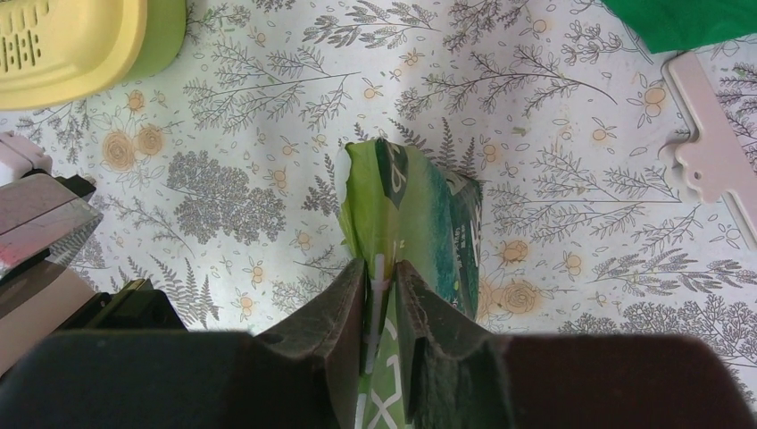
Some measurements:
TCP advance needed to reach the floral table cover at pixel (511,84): 18.0 centimetres
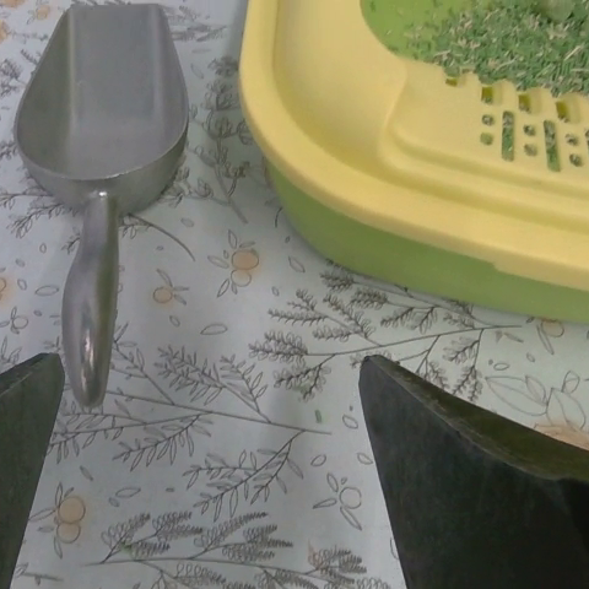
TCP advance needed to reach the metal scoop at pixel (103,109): 16.9 centimetres
